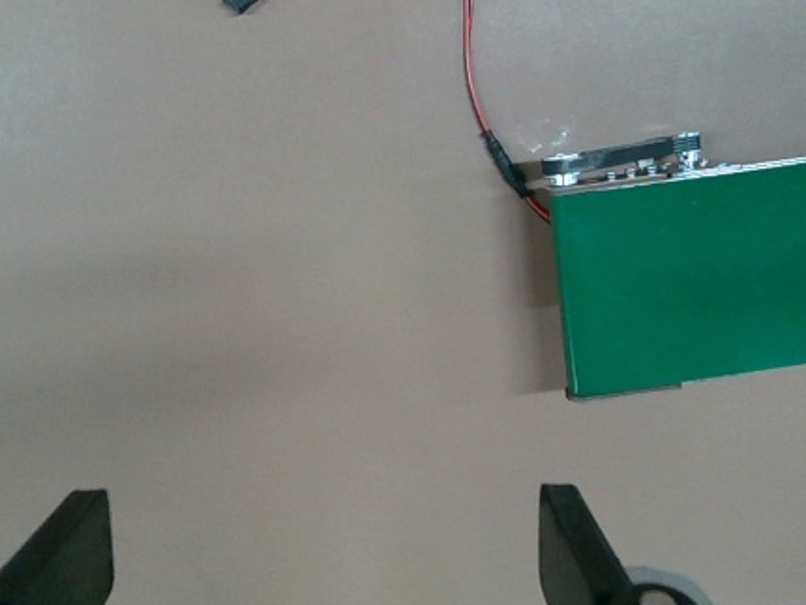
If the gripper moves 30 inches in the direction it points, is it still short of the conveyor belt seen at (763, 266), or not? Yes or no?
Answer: no
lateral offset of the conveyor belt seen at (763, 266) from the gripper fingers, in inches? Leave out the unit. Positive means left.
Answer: -11
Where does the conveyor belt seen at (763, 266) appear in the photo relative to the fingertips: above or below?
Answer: above
